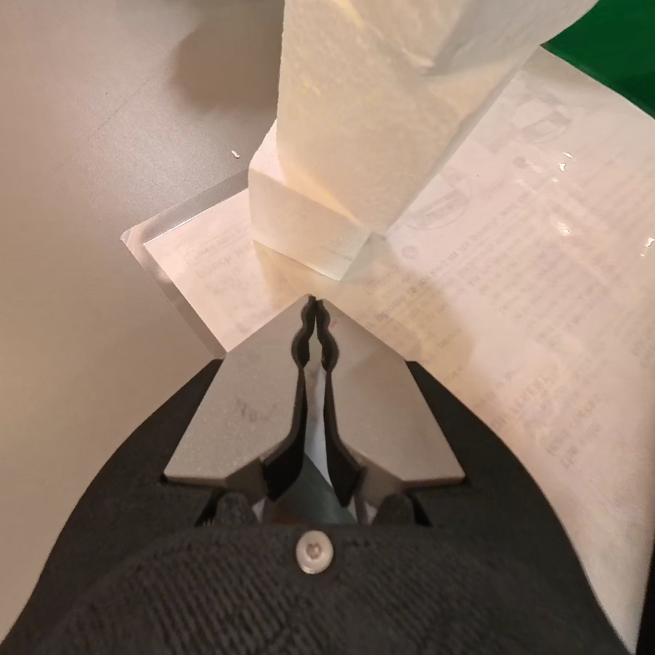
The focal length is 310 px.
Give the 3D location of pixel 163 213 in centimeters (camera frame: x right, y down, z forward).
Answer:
(-7.8, -5.4, 14.7)

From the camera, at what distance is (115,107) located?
0.15 m

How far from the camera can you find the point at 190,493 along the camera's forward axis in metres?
0.06

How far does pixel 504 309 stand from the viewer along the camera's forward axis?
17.0 centimetres

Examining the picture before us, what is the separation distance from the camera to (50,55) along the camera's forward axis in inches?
5.96

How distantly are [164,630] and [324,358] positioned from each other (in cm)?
8.2

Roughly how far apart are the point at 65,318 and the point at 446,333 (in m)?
0.17

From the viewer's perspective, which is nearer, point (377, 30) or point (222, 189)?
point (377, 30)

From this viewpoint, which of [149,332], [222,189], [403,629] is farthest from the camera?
[222,189]

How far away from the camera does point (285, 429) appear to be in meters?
0.07

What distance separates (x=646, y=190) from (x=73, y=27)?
0.34 m

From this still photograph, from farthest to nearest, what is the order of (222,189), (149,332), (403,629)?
(222,189), (149,332), (403,629)

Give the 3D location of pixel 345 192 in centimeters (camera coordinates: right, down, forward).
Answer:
(0.5, -4.0, 9.5)

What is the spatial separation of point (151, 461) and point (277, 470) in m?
0.03

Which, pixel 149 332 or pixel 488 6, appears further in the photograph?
pixel 149 332

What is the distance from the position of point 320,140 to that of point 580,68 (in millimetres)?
286

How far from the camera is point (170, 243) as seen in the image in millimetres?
144

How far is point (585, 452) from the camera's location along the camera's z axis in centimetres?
15.5

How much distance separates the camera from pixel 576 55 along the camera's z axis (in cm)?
24.0

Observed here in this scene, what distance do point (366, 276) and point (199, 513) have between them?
128mm

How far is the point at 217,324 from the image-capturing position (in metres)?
0.14

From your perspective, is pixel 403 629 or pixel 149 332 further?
pixel 149 332

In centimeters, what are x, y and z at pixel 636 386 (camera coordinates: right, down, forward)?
(16.2, 3.1, 17.2)
